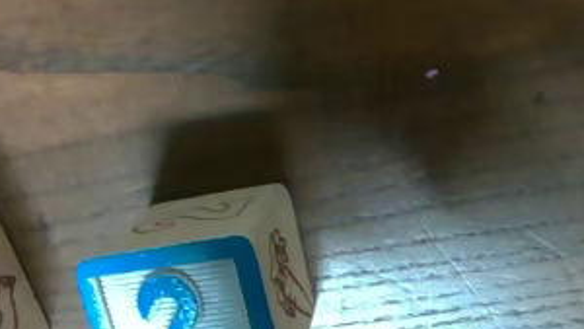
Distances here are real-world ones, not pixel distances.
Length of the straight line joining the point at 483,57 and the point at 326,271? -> around 0.052m
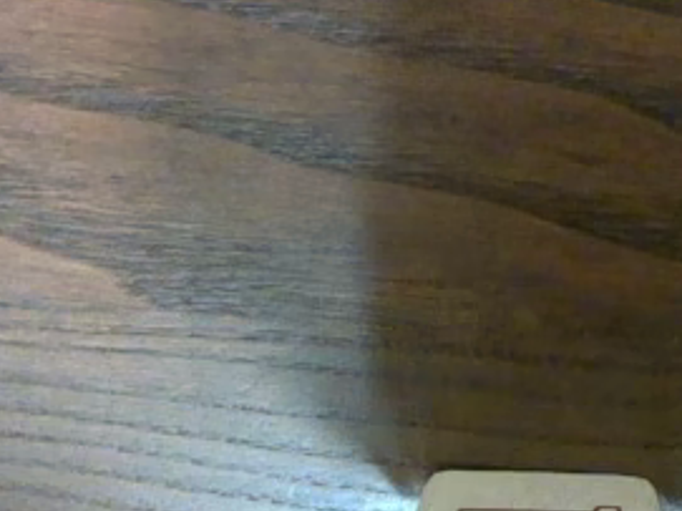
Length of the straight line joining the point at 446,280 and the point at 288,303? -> around 0.020m
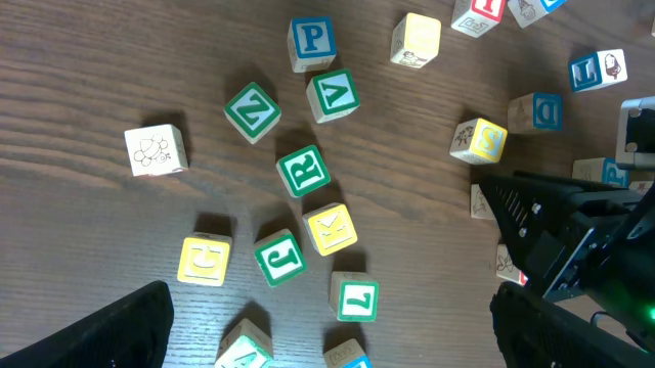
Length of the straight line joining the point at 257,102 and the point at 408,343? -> around 0.236m
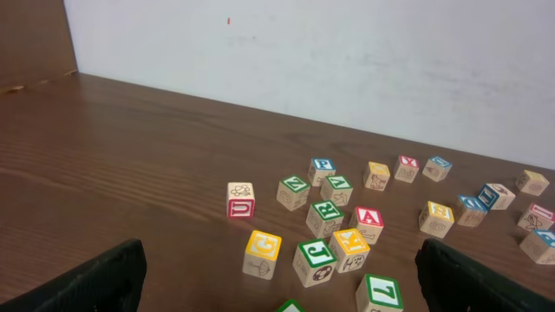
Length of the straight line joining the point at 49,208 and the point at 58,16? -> around 0.496m
